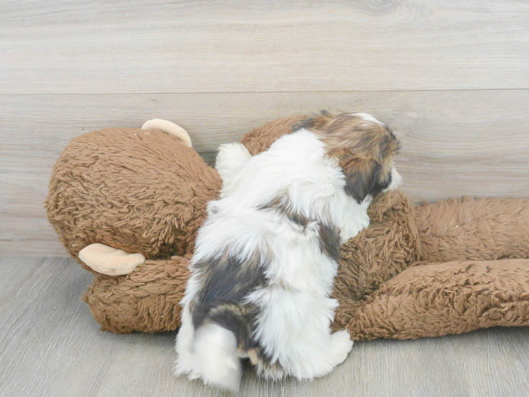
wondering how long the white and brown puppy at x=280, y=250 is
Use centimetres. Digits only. 27.4
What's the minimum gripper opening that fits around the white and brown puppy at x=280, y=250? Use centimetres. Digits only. 12.9
